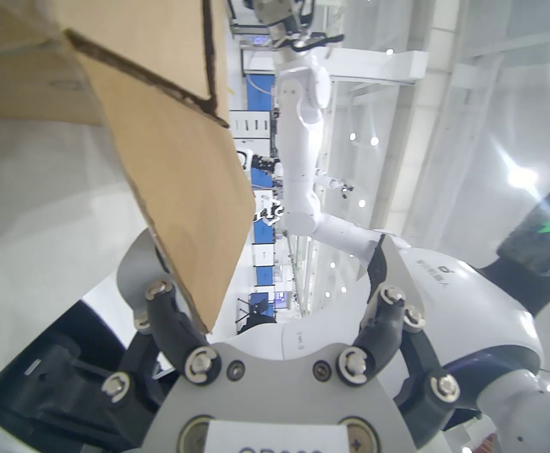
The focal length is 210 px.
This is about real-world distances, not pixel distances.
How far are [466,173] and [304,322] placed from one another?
210.29 inches

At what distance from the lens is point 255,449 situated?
0.144 feet

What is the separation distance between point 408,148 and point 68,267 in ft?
18.93

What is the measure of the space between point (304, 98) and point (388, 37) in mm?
6236

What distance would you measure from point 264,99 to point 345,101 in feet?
7.96

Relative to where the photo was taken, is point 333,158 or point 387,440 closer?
point 387,440

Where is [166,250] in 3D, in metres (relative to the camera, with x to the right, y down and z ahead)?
(-0.050, 0.010, 0.087)

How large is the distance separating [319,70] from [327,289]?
310.74 inches

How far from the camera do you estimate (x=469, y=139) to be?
384.0cm

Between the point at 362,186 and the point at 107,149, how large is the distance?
6.77m

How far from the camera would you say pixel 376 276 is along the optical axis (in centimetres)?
10.0

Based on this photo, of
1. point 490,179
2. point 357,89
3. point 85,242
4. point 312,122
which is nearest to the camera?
point 85,242

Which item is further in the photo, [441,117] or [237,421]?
[441,117]

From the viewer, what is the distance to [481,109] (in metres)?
3.53

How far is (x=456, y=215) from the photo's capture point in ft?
14.26

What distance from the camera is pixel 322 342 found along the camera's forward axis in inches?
14.81

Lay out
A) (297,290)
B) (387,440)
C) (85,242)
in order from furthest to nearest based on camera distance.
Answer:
(297,290) > (85,242) > (387,440)

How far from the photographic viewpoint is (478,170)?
3787mm

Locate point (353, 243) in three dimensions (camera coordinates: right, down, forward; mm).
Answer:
(205, 49, 582)

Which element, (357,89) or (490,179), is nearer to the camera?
(490,179)

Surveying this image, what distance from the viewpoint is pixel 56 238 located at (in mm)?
199

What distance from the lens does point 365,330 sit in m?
0.07

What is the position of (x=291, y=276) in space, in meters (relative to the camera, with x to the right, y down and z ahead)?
(0.405, 1.816, 7.488)
